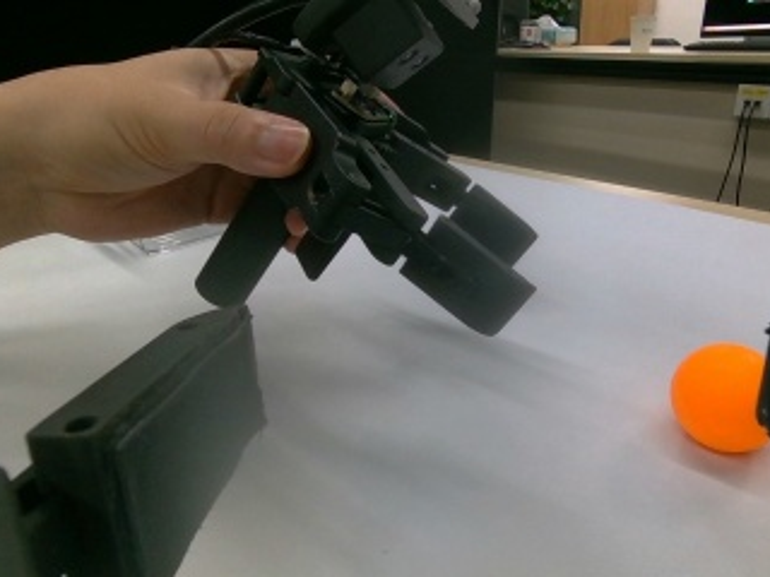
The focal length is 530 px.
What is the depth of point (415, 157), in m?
0.233
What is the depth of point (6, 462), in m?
0.204
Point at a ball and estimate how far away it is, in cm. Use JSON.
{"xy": [723, 397], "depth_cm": 18.1}
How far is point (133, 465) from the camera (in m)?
0.057
